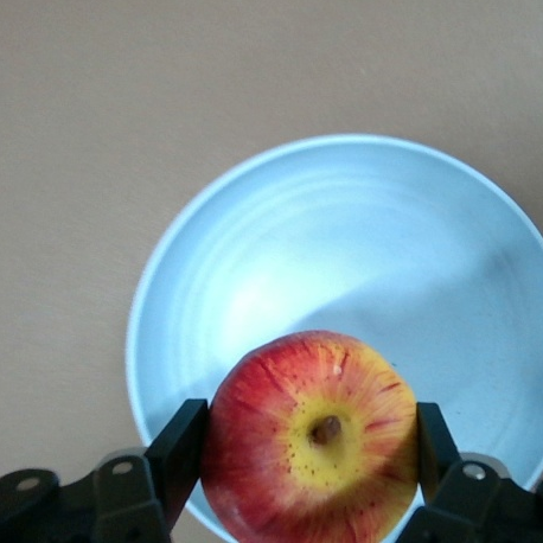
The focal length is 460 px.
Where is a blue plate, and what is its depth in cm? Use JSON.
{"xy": [375, 240], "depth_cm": 22.1}
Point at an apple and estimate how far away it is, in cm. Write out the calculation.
Location: (311, 457)
Opposite edges: (205, 436), (415, 436)
Apparent span = 415 - 205 = 210 px
True span ≈ 6.2 cm
Depth = focal length * true span / apparent span = 460 * 6.2 / 210 = 13.6 cm
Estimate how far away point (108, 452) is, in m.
0.230
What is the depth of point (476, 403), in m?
0.225
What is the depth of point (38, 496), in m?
0.100
